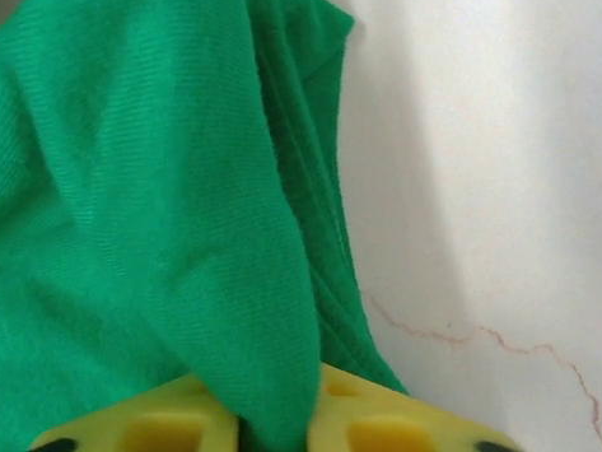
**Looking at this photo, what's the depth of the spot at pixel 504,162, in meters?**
around 0.142 m

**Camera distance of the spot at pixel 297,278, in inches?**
around 2.8 in

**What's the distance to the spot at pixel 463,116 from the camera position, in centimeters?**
around 13.8 cm

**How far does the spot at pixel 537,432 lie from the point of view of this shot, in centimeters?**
around 15.6 cm

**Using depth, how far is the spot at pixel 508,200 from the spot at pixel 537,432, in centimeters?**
around 7.1 cm

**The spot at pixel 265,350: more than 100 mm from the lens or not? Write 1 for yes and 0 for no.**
0

